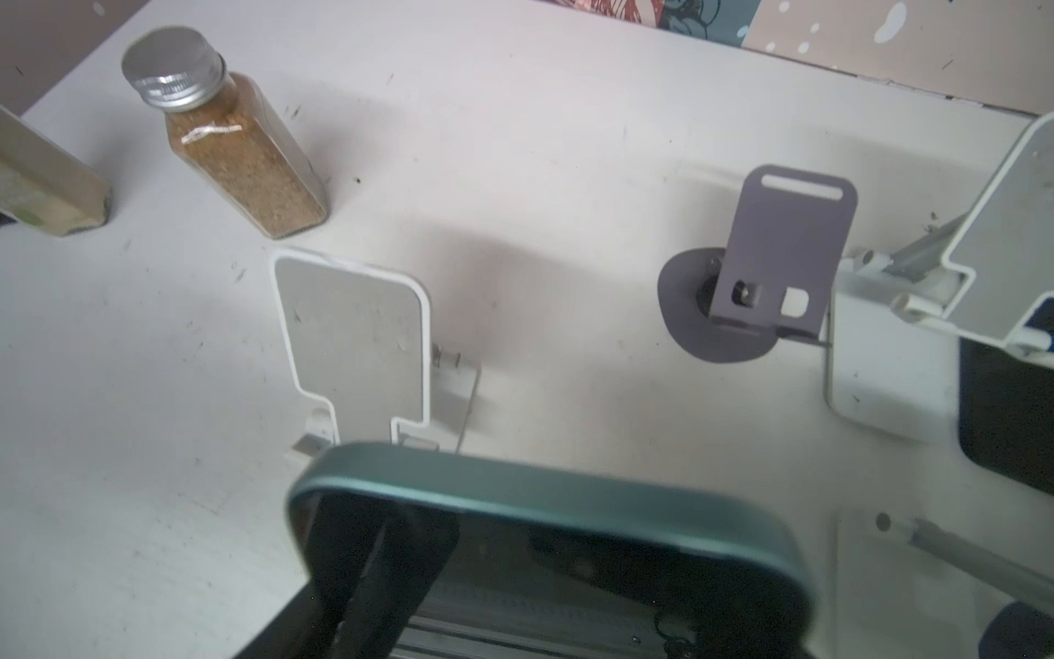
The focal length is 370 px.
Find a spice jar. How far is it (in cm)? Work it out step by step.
Pixel: (228, 133)
Opposite edges: (187, 161), (268, 104)
Size in pixels = sqrt((268 - 187)**2 + (161 - 104)**2) = 99 px
Physical size ~ 5.5 cm
Depth = focal length * physical size / size in pixels = 370 * 5.5 / 99 = 20.6 cm
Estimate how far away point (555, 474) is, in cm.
4.9
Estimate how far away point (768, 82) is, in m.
0.340
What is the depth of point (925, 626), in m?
0.195
